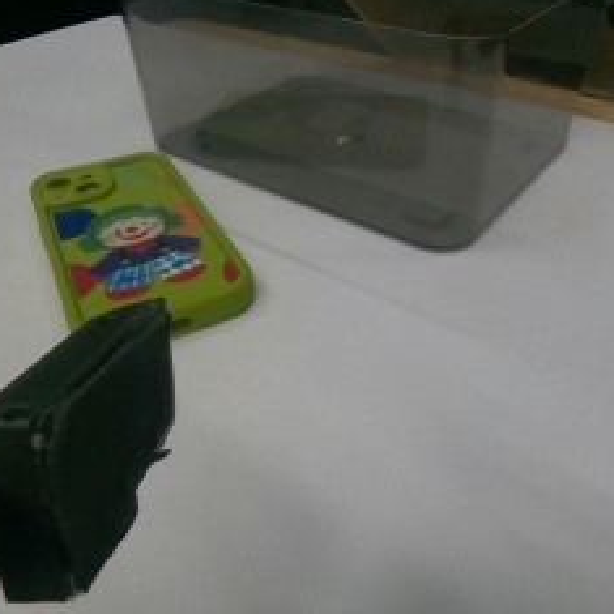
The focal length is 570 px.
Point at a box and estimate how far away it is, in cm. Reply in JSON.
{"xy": [351, 111], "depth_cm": 25.5}
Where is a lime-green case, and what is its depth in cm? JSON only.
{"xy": [139, 246], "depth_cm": 26.1}
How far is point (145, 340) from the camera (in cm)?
8.0
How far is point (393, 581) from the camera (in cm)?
15.6
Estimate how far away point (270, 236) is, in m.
0.287
